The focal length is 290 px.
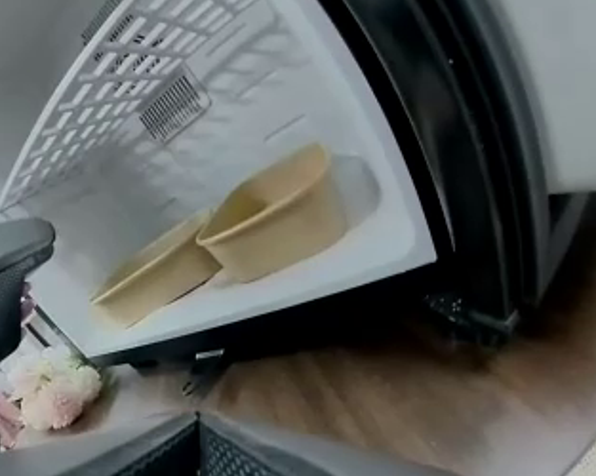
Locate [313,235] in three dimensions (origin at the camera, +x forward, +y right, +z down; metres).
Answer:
(0.198, 0.010, -0.002)

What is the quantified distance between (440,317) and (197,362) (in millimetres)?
186

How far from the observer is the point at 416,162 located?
0.140 m

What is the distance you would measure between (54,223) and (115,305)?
166mm

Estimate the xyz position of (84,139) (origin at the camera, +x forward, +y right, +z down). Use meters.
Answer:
(0.272, -0.241, -0.127)

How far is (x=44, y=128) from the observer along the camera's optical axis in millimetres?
179

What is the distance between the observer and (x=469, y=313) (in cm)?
14.7

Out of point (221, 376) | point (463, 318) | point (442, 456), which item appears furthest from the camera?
point (221, 376)

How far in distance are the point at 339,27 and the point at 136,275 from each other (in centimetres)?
24.5

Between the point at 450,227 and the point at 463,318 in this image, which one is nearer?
the point at 450,227

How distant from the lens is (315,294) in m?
0.183

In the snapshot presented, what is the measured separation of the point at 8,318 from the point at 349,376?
9.80 inches

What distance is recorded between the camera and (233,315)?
7.94 inches

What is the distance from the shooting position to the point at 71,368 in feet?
0.889

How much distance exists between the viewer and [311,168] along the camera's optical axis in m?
0.317

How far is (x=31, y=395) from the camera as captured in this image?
226mm

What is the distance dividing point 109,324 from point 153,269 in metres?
0.141

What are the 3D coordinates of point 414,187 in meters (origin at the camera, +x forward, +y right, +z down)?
(0.147, 0.058, -0.025)

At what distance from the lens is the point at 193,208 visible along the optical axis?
39.7 cm

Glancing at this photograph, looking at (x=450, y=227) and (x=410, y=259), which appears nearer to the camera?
(x=450, y=227)

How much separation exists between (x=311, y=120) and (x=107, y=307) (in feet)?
1.009

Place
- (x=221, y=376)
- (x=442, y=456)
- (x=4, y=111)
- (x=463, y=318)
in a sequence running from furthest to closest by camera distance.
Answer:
(x=4, y=111) → (x=221, y=376) → (x=463, y=318) → (x=442, y=456)

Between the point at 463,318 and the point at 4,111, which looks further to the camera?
the point at 4,111
